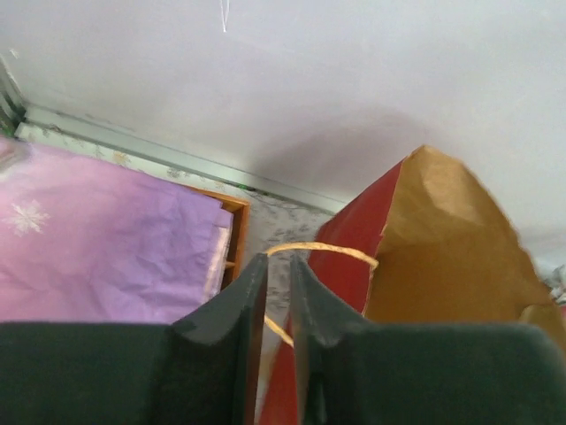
Q: Please indicate whether the gripper jaws are to the right or left of the wooden tray @ (236, 205) in the image.
A. right
B. left
A: A
Q: To bring the bag @ (455, 266) to the wooden tray @ (236, 205), should the robot move it toward the left or the right side of the image?
A. right
B. left
A: B
Q: In image terms, is the needed movement of the purple cloth @ (107, 241) to the left or to the right to align it with the gripper?
A. right
B. left
A: A
